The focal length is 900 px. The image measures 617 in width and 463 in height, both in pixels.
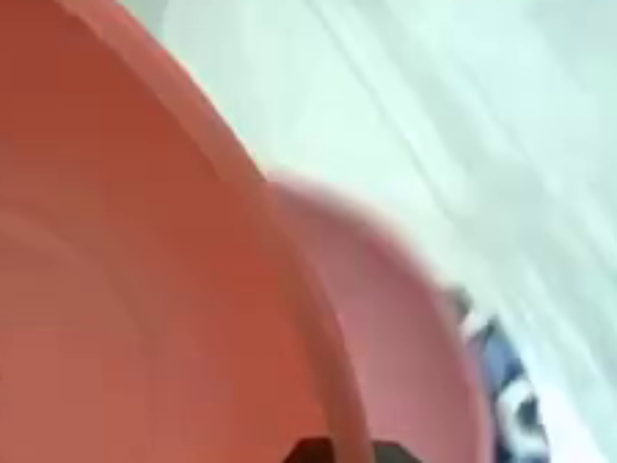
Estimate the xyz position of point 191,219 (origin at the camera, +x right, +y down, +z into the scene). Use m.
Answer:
(-0.016, -0.001, 0.116)

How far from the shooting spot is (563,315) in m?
0.372

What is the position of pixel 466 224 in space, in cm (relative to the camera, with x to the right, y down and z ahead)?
(6.8, -0.2, 39.7)

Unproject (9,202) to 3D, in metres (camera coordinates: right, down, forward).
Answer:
(-0.045, -0.004, 0.131)

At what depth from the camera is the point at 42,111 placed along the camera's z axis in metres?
0.118

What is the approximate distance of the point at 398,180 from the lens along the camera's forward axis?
1.349 ft

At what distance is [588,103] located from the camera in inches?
16.32

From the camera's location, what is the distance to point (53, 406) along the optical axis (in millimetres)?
138

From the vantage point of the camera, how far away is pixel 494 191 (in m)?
0.402

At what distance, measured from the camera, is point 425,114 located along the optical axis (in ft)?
1.391

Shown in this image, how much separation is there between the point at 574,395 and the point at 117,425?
261mm

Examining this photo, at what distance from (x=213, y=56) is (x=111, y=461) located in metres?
0.339

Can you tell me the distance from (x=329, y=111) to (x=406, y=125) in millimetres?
37

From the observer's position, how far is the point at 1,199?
13.0 cm

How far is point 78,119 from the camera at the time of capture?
11.7cm
